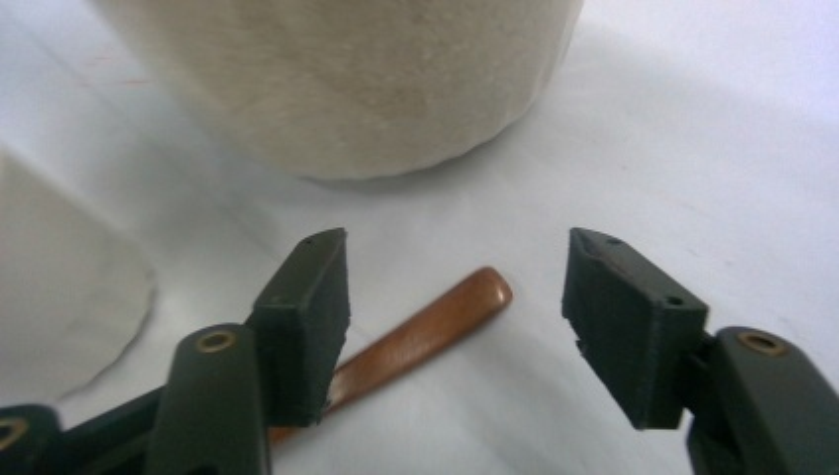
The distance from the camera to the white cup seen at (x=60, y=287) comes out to 11.7 centimeters.
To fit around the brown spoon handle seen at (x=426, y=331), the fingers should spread 1.3 centimeters.
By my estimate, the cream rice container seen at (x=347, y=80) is 11.1 centimeters from the camera.
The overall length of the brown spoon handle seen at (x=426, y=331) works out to 6.7 centimeters.
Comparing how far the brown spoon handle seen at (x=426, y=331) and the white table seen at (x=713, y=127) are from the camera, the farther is the white table.
